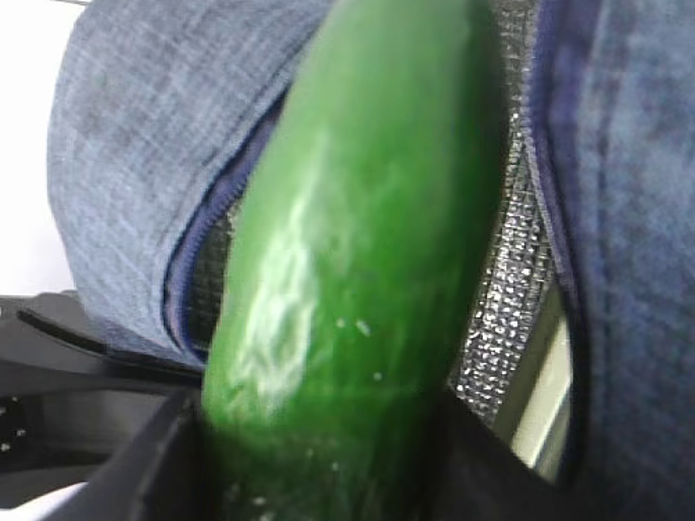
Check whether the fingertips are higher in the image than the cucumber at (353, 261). No
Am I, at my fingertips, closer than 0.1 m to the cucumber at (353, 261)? Yes
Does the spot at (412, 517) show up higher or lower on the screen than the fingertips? Lower
